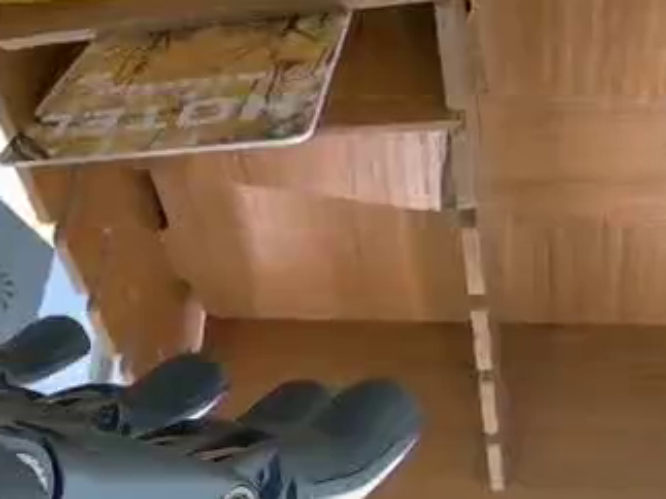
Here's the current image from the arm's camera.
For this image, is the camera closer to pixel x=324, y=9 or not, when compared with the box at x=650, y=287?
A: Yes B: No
A
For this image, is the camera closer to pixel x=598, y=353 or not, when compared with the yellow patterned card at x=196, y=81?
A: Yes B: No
B
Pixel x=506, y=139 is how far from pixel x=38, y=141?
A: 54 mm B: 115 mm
B
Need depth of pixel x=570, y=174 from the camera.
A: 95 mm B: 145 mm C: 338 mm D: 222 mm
D
